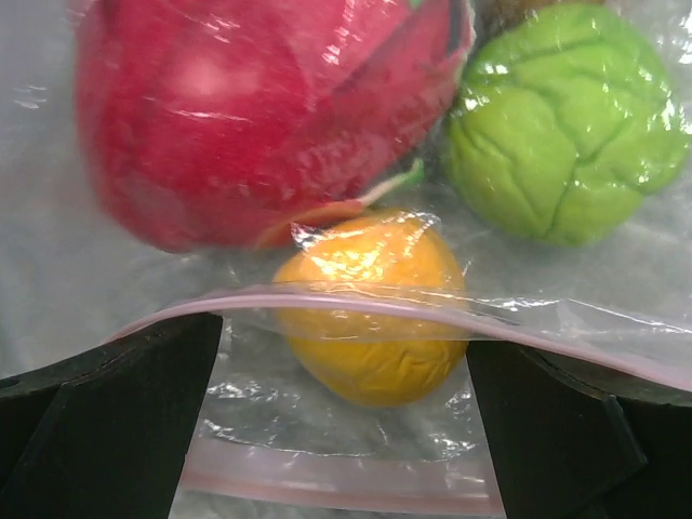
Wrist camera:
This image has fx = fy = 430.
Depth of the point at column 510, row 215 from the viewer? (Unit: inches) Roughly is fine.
5 inches
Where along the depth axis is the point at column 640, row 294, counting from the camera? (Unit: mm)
167 millimeters
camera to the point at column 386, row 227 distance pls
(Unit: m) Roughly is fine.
0.12 meters
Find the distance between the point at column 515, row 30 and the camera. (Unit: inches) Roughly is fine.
5 inches
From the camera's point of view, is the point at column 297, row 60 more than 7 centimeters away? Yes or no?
Yes
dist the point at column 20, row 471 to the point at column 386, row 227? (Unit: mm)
93 millimeters
